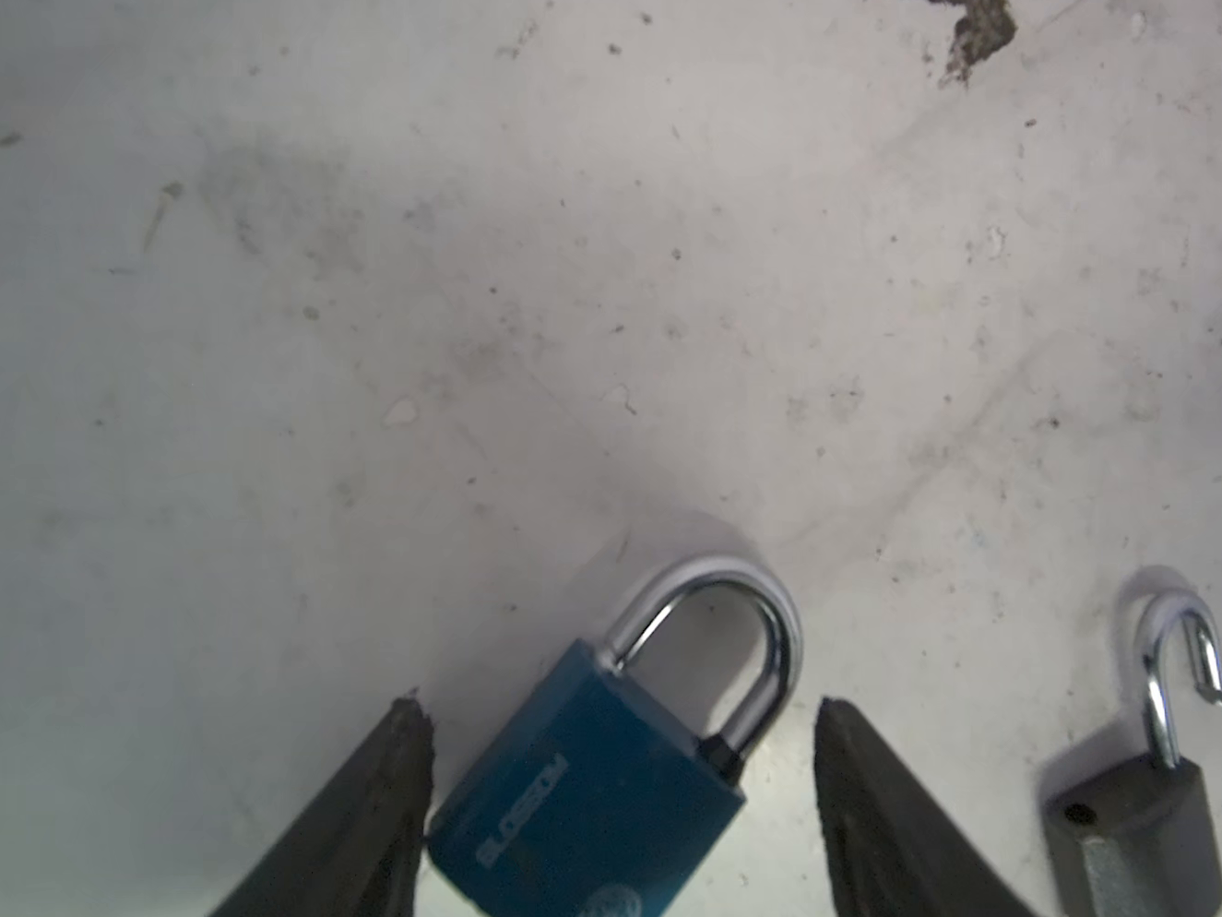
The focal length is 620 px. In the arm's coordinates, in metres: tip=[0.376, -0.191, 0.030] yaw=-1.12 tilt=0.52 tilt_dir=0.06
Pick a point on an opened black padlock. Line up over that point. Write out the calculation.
Opened black padlock: pixel (1135, 838)
Where the gripper would land: (624, 746)
Offset right in the image ≈ 0.103 m
Offset up in the image ≈ -0.032 m
Image right, in the arm's axes = (cos(yaw), sin(yaw)) = (cos(-1.12), sin(-1.12)) = (0.436, -0.900)
Image up, in the arm's axes = (-sin(yaw), cos(yaw)) = (0.900, 0.436)
Move = offset right × image right + offset up × image up = 0.103 × (0.436, -0.900) + (-0.032) × (0.900, 0.436) = (0.016, -0.107) m
Target = tip + move = (0.376, -0.191) + (0.016, -0.107) = (0.392, -0.298) m
Length of the move = √(0.016² + (-0.107)²) = 0.108 m
Lined up before the move (within 0.02 m)? 0.108 ≥ 0.02, so no
